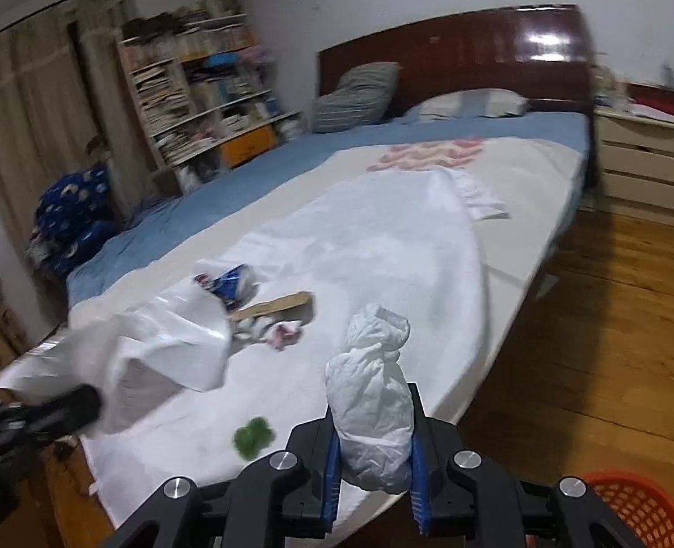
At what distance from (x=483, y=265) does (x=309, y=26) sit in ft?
8.64

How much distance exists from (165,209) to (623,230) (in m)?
2.19

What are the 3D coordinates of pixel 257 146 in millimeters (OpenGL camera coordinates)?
(-591, 939, -2407)

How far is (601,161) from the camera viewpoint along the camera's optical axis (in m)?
1.22

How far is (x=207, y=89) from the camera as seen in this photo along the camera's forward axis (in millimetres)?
2268

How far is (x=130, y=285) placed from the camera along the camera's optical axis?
75.6 centimetres

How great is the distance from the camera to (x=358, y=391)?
9.5 centimetres

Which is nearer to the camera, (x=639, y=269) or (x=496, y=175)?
(x=496, y=175)

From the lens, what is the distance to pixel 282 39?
2.39 meters

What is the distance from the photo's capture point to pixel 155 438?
0.891 ft

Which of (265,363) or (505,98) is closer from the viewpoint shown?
(265,363)

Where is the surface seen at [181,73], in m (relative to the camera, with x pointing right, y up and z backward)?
(-1.158, 1.477, -2.059)

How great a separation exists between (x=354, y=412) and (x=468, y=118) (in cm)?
166.0

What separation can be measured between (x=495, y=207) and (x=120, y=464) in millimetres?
606

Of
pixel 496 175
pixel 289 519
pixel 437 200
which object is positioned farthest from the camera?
pixel 496 175

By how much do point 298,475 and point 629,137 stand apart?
1.75 meters

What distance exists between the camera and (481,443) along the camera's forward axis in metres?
0.68

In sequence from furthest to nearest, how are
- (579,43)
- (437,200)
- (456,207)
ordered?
(579,43)
(437,200)
(456,207)

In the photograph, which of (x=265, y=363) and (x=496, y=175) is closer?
(x=265, y=363)

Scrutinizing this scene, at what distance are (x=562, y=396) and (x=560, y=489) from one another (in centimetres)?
85.0

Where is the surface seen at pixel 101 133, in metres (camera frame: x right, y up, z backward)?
(-1.636, 1.003, -1.866)

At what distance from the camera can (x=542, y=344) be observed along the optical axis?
0.86 meters

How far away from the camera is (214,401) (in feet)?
0.99
